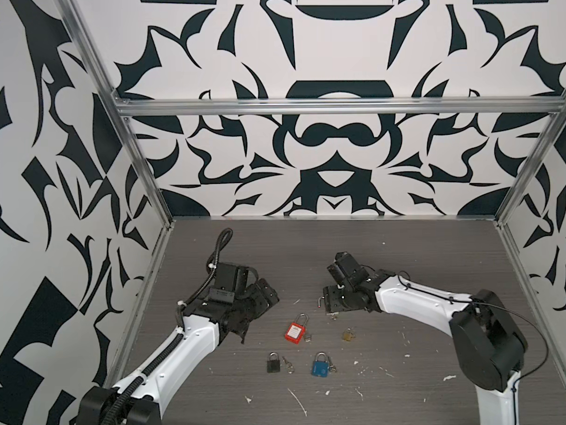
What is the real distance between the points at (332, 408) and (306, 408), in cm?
6.1
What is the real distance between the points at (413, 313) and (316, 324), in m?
0.404
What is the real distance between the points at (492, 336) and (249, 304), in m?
0.469
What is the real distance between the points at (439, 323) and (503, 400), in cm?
15.4
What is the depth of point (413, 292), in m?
0.632
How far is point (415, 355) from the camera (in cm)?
92.7
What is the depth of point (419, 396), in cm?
85.9
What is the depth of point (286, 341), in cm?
95.2
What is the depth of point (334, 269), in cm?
78.3
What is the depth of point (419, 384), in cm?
88.3
